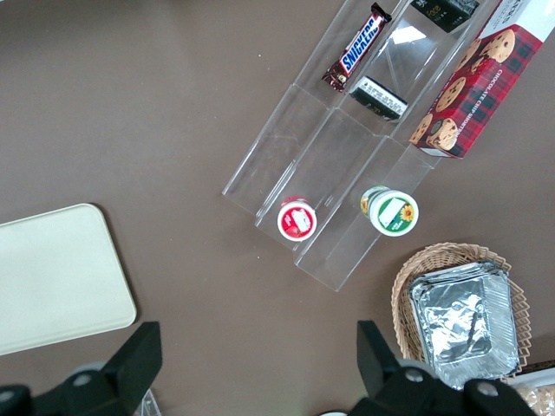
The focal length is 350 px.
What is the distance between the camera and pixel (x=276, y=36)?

approximately 57.3 cm

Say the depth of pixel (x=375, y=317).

approximately 66.4 cm

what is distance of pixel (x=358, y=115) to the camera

approximately 59.4 cm

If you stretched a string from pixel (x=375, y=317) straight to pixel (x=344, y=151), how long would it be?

approximately 32.5 cm

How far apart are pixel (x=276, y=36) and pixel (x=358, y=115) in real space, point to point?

approximately 19.0 cm

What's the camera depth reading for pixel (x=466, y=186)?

approximately 61.1 cm

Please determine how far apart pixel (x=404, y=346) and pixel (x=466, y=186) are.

approximately 30.4 cm

